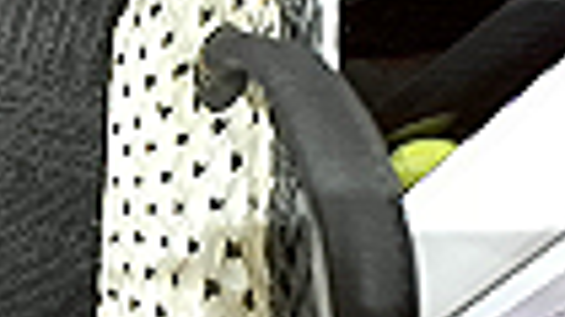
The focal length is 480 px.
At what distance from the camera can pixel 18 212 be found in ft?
0.885

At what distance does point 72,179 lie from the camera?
288 mm

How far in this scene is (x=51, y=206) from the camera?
0.280m

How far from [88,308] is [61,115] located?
124 mm

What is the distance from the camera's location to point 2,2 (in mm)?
267

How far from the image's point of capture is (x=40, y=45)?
279 mm

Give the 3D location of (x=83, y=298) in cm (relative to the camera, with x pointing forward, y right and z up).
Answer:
(29.0, -12.6, -8.9)

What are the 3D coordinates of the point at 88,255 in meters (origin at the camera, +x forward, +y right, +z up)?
(0.292, -0.123, -0.061)

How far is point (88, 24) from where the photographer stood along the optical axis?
29.6 centimetres

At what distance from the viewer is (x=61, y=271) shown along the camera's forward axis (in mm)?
283

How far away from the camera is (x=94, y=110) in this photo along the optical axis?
29.7cm

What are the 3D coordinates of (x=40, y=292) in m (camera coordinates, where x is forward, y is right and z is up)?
(0.275, -0.147, -0.082)

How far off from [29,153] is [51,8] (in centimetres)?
9.0

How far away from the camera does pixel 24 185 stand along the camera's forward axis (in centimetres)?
27.2
